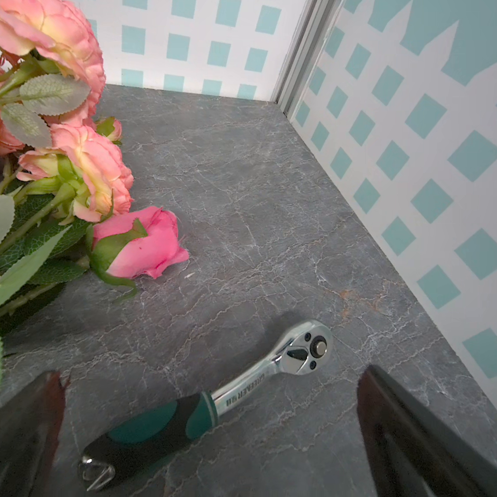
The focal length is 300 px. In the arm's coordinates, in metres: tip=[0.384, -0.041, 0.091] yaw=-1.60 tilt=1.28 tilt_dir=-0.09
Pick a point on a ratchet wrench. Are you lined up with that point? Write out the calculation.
Ratchet wrench: at (202, 409)
Where the gripper would land if it went straight down: (179, 446)
Offset right in the picture ~ 0.011 m
Offset up in the picture ~ 0.014 m
Picture right, in the arm's axes = (cos(yaw), sin(yaw)) = (cos(-1.60), sin(-1.60)) = (-0.029, -1.000)
Picture up, in the arm's axes = (-sin(yaw), cos(yaw)) = (1.000, -0.029)
Move = offset right * picture right + offset up * picture up = 0.011 * (-0.029, -1.000) + 0.014 * (1.000, -0.029) = (0.014, -0.011) m
Goal = tip + move = (0.384, -0.041) + (0.014, -0.011) = (0.398, -0.052) m
Distance to move = sqrt(0.014**2 + (-0.011)**2) = 0.018 m
Lined up (within 0.02 m)? 0.018 < 0.02, so yes
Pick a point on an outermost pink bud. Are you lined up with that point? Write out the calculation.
Outermost pink bud: at (139, 243)
Where the gripper would land if it went straight down: (179, 446)
Offset right in the picture ~ -0.035 m
Offset up in the picture ~ 0.090 m
Picture right, in the arm's axes = (cos(yaw), sin(yaw)) = (cos(-1.60), sin(-1.60)) = (-0.029, -1.000)
Picture up, in the arm's axes = (-sin(yaw), cos(yaw)) = (1.000, -0.029)
Move = offset right * picture right + offset up * picture up = -0.035 * (-0.029, -1.000) + 0.090 * (1.000, -0.029) = (0.091, 0.032) m
Goal = tip + move = (0.384, -0.041) + (0.091, 0.032) = (0.475, -0.009) m
Distance to move = sqrt(0.091**2 + 0.032**2) = 0.096 m
Lined up (within 0.02 m)? 0.096 >= 0.02, so no
